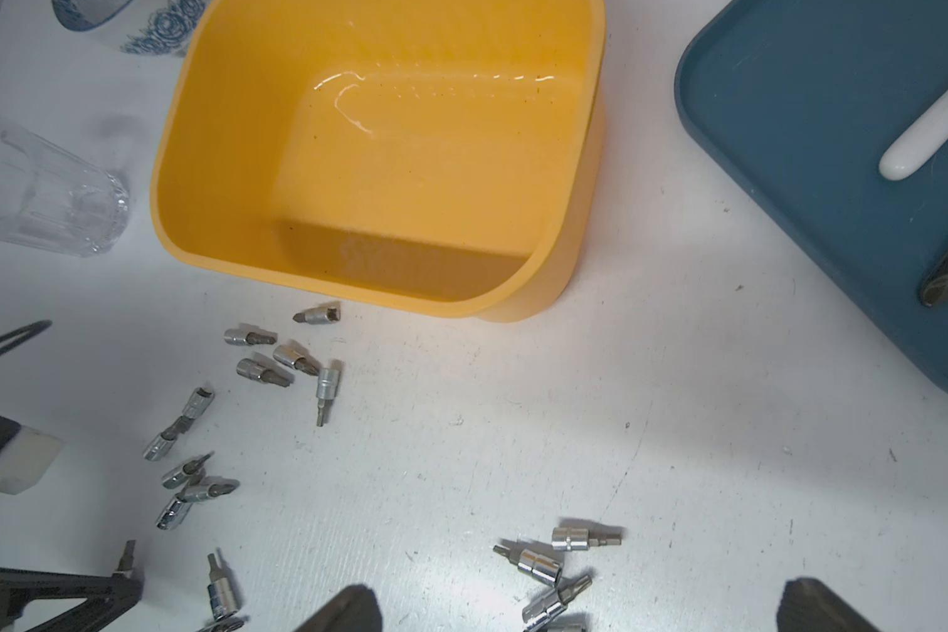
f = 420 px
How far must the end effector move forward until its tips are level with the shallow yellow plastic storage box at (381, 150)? around 23.5 cm
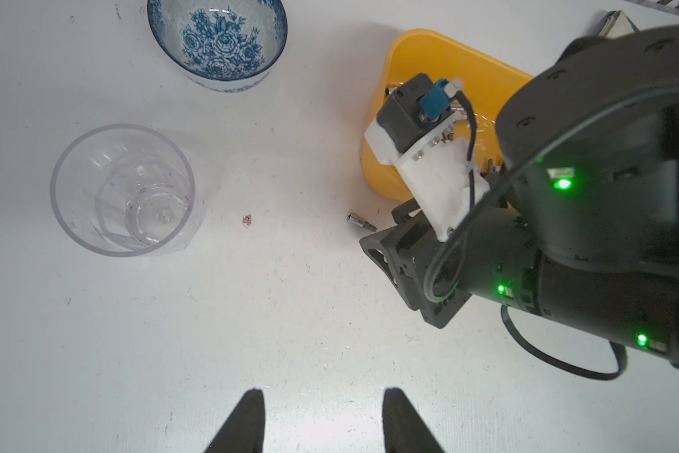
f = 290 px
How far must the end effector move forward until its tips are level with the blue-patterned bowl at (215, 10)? around 29.7 cm
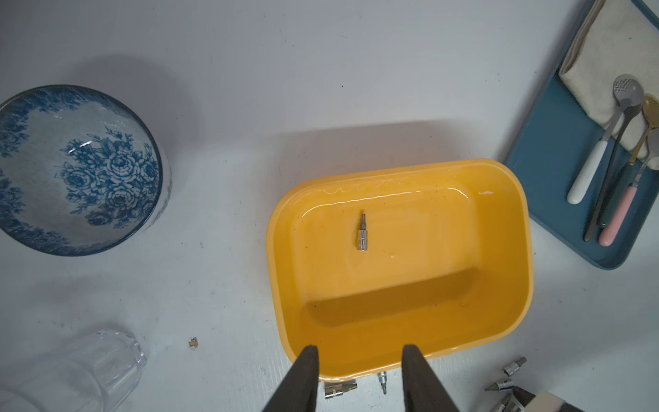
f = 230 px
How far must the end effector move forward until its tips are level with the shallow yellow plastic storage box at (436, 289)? around 14.7 cm
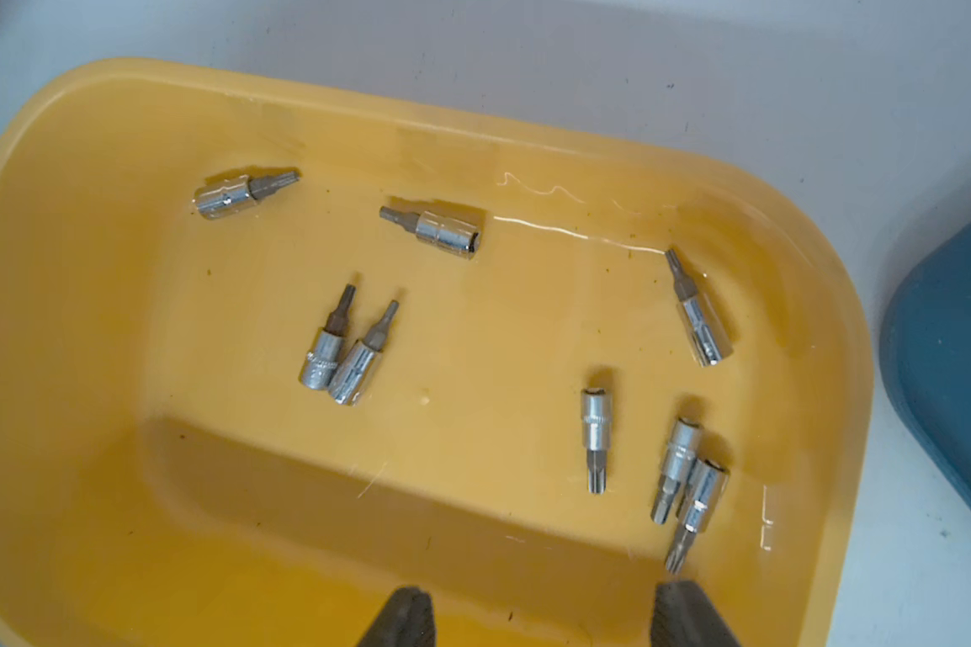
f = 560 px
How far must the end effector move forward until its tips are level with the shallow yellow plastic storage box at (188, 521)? around 9.2 cm
